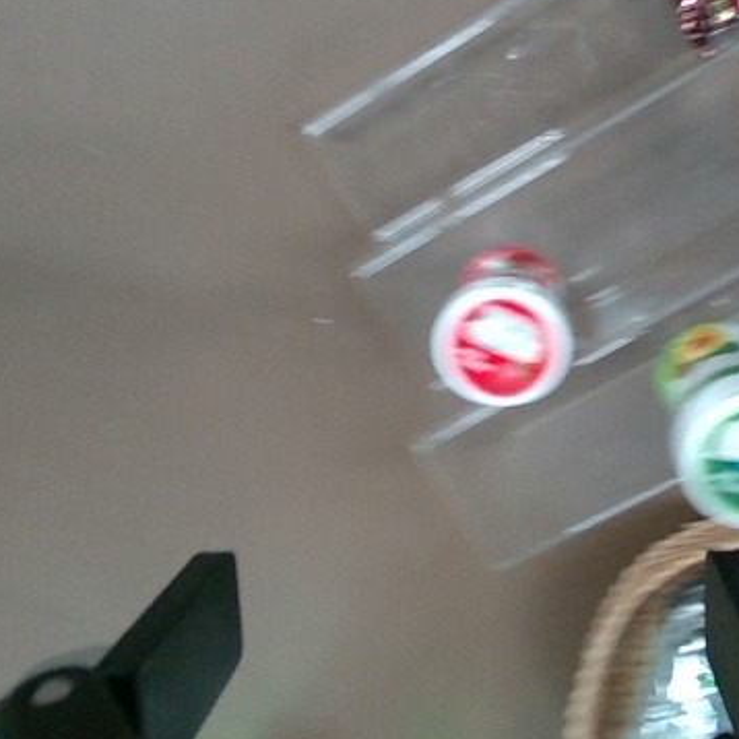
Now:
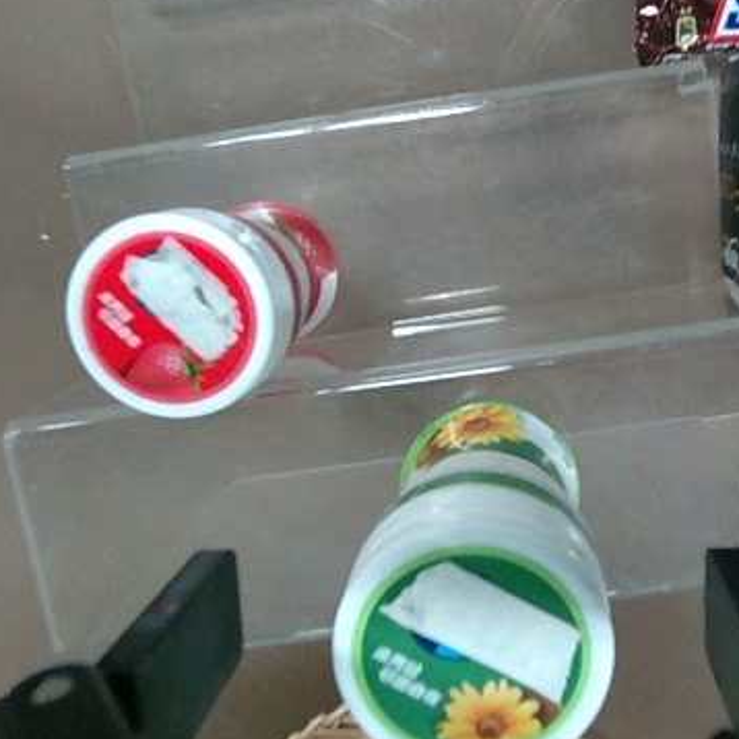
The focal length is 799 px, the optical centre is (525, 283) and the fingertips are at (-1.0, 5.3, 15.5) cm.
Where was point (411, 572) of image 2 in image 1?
[713, 433]
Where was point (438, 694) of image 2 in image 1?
out of view
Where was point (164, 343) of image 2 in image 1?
[504, 364]
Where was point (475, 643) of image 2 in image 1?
out of view
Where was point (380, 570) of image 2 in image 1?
[696, 438]
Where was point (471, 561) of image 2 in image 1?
out of view
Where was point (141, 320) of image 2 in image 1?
[488, 356]
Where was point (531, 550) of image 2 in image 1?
out of view
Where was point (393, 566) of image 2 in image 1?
[701, 433]
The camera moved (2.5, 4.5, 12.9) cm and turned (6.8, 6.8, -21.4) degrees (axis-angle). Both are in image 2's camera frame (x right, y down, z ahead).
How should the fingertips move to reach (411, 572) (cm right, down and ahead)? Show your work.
In image 1: (713, 433)
Lens distortion: small
Without the rotation = (713, 433) rotated by (-6.8, -6.8, 21.4) degrees = (536, 571)
Parallax in x = 536 − 411 = 125 px
Pixels from centre = 536 − 525 = 11 px
Depth = (focal length × move right − pixels from centre × move ahead) ÷ parallax = (799 × 2.5 − 11 × 12.9) ÷ 125 = (1997.5 − 141.9) ÷ 125 = 1855.6 ÷ 125 = 14.8 cm
Right of the camera = (x − centre x) × depth ÷ focal length = (411 − 525) × 14.8 ÷ 799 = -2.1 cm
Down from the camera = (y − centre y) × depth ÷ focal length = (572 − 283) × 14.8 ÷ 799 = 5.4 cm
Offset = (right, down, depth) − fingertips = (-2.1, 5.4, 14.8) − (-1.0, 5.3, 15.5) = (-1.1, 0.1, -0.7) cm
Is that point where the fingertips would close? yes
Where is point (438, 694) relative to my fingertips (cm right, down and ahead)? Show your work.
In image 1: out of view, so can't triangulate
Depth ≈ 15.0 cm
Right of the camera = (x − centre x) × depth ÷ focal length = (438 − 525) × 15.0 ÷ 799 = -1.6 cm
Down from the camera = (y − centre y) × depth ÷ focal length = (694 − 283) × 15.0 ÷ 799 = 7.7 cm
Offset = (right, down, depth) − fingertips = (-1.6, 7.7, 15.0) − (-1.0, 5.3, 15.5) = (-0.6, 2.4, -0.5) cm
Is that point where the fingertips would close? no
